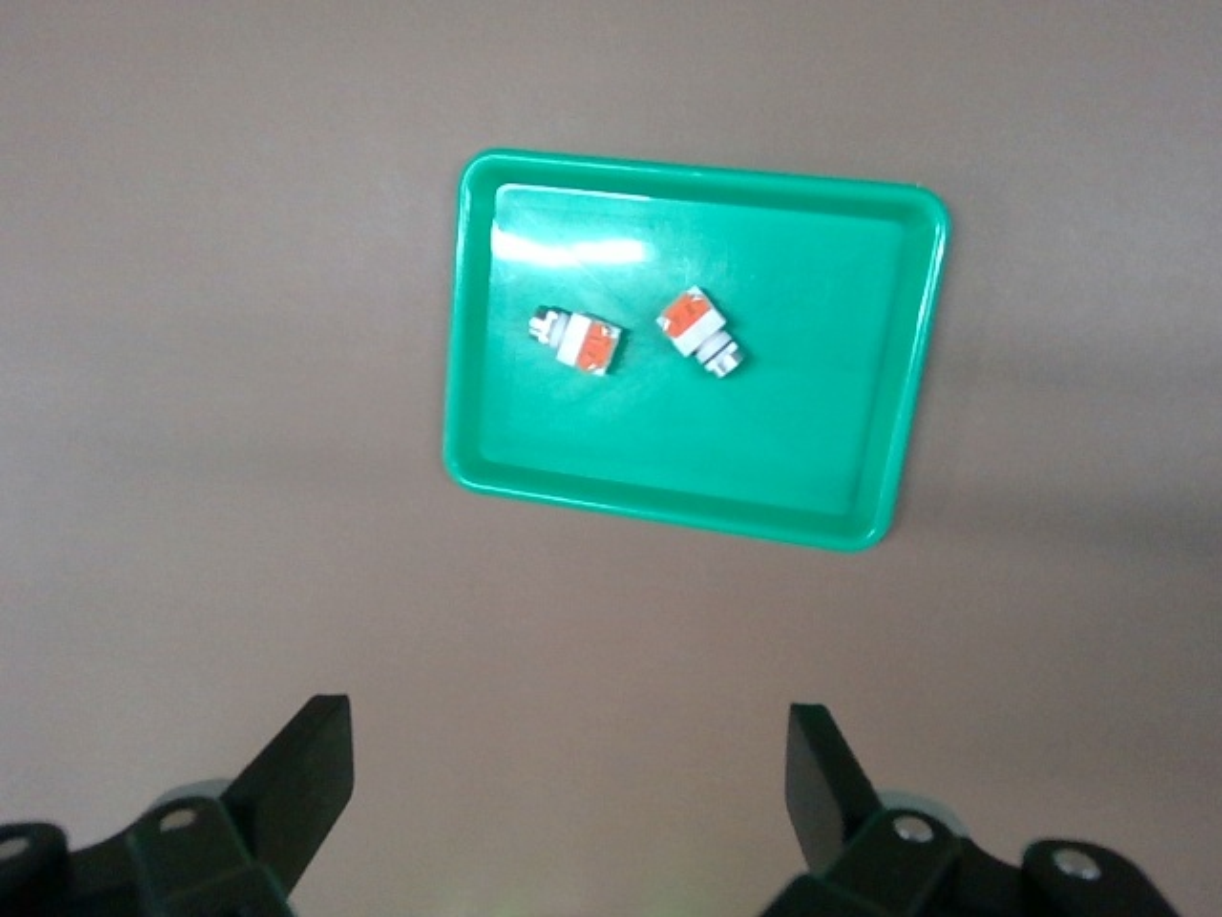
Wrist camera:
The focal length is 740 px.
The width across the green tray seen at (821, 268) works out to 33 centimeters.
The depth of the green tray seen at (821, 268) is 52 centimeters.
